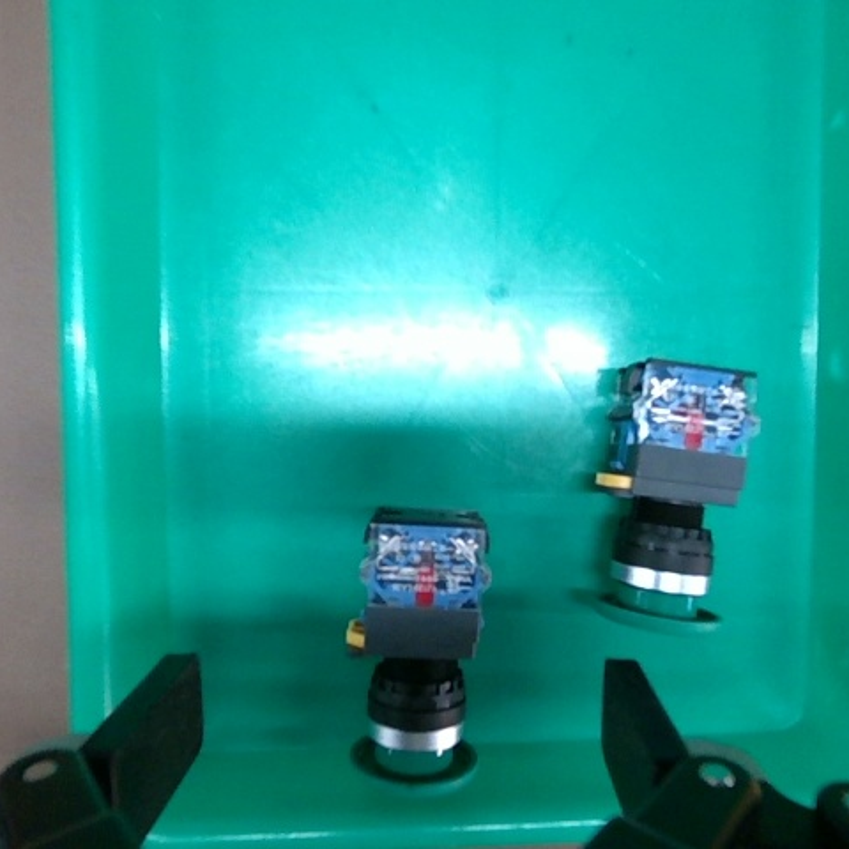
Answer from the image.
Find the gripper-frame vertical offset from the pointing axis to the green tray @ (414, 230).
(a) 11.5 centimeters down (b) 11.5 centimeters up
b
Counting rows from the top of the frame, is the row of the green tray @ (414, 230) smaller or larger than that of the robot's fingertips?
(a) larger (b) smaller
b
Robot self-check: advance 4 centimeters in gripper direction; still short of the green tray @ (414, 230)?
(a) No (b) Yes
b
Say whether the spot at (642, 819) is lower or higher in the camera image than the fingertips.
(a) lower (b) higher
a
